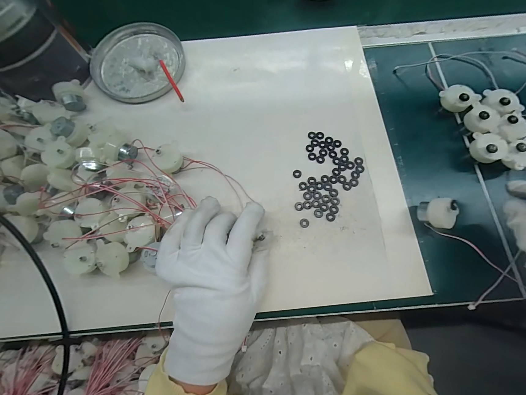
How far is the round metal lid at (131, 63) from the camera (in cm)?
32.6
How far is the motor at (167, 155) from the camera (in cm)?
26.8
